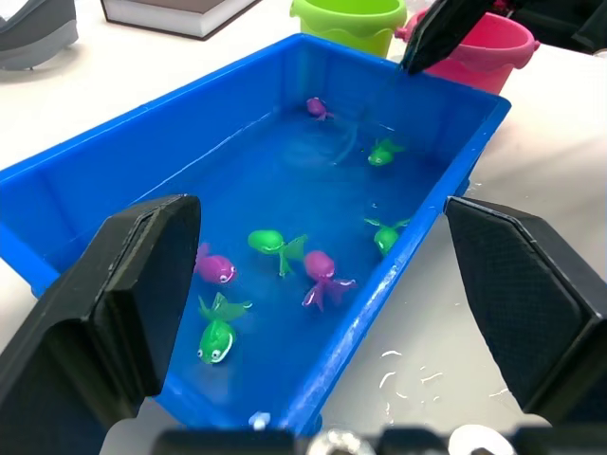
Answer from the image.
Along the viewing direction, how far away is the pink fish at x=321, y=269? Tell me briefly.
That's 22.2 centimeters.

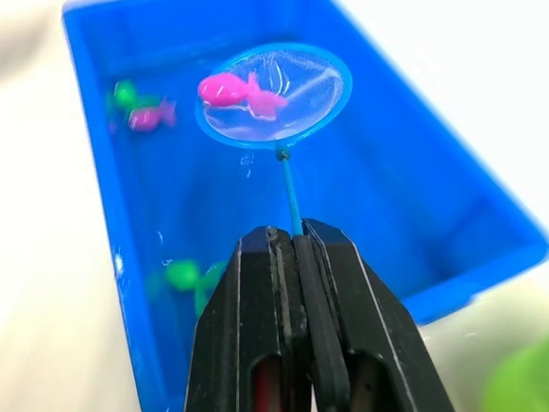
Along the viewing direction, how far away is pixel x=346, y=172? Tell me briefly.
That's 25.3 centimeters.

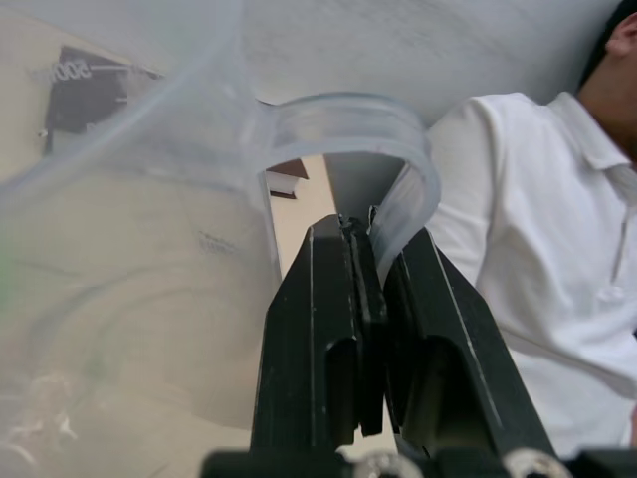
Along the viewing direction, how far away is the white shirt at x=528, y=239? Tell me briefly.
That's 50.8 centimeters.

